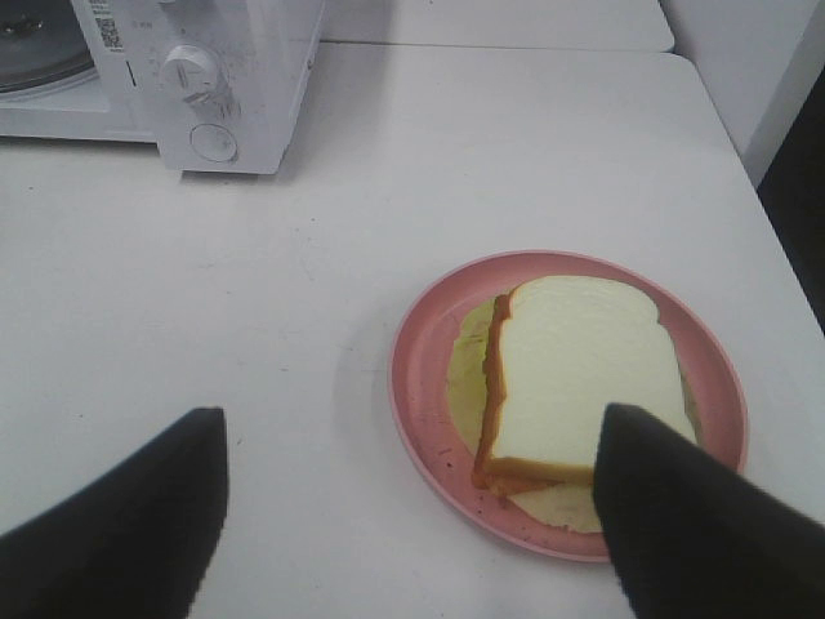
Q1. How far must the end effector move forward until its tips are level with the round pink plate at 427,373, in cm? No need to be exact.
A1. 26cm

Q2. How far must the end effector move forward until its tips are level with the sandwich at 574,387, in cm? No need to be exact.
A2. 21cm

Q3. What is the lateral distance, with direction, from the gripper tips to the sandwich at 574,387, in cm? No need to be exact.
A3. Right: 9cm

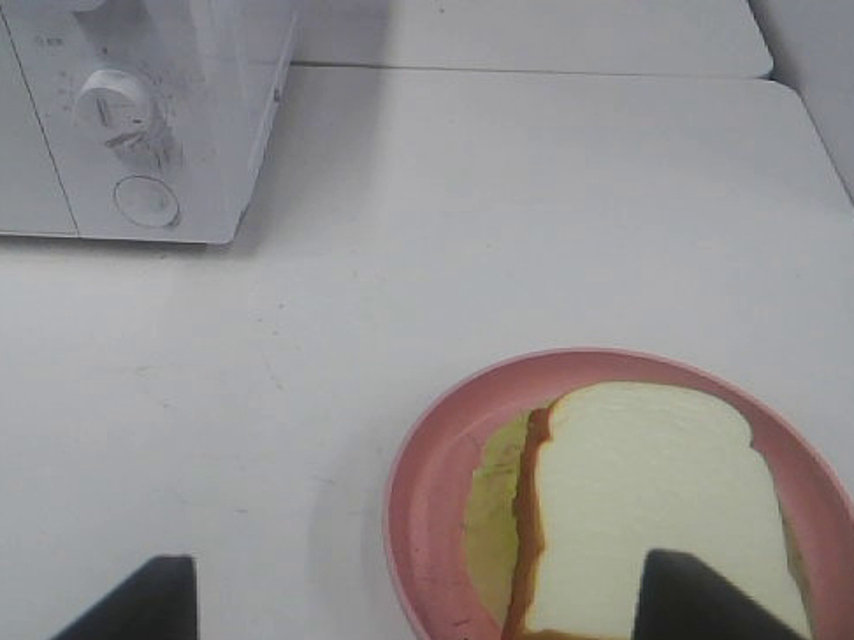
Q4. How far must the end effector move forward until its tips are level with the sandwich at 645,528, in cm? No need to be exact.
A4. 21cm

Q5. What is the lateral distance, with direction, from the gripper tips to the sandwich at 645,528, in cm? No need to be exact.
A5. Right: 10cm

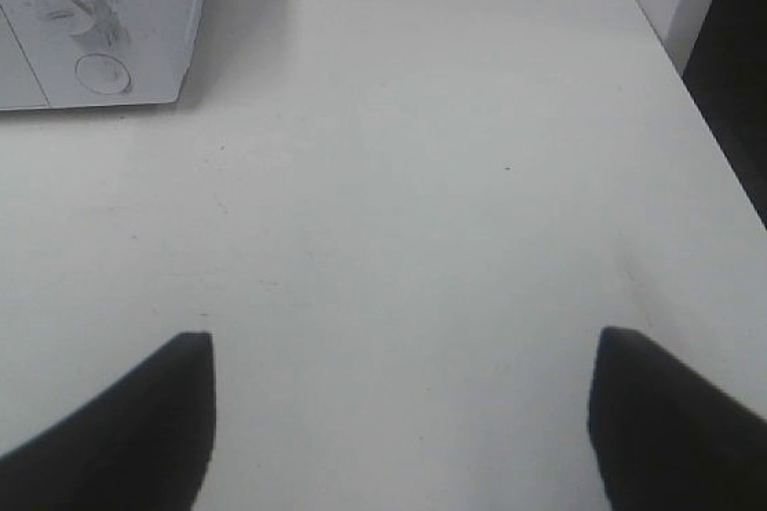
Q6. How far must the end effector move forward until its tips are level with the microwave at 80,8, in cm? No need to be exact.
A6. 35cm

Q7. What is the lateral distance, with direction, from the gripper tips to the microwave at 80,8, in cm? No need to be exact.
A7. Left: 19cm

